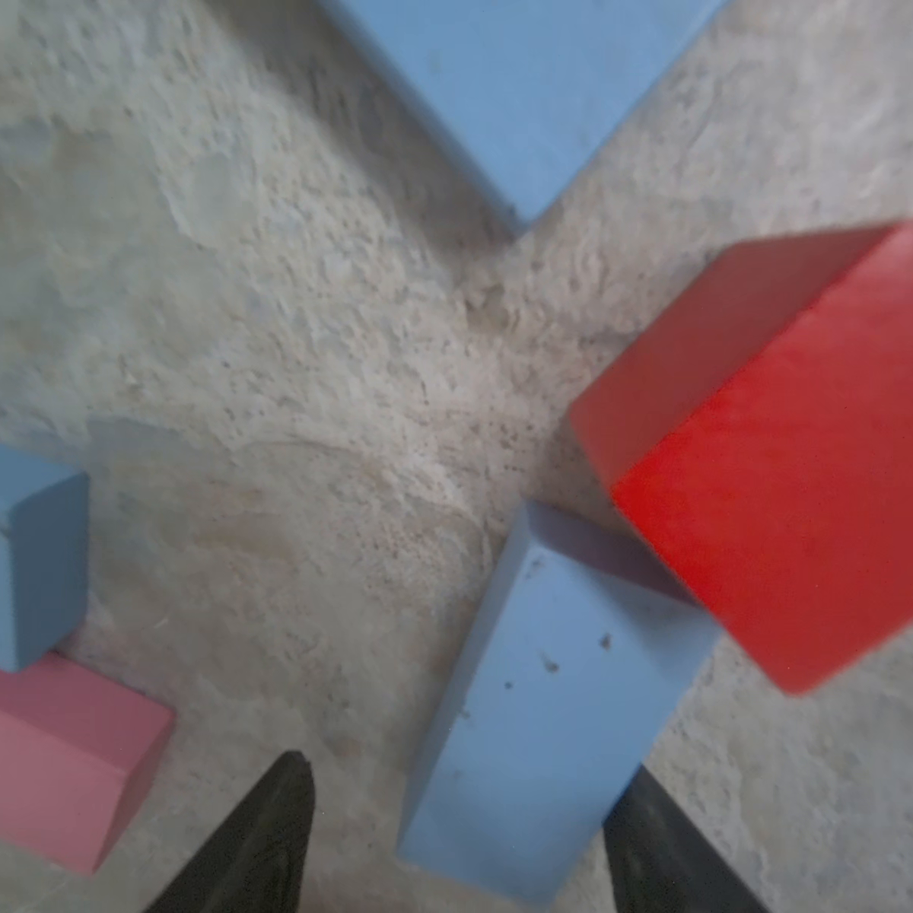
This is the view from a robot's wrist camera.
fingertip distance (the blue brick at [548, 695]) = 35 mm
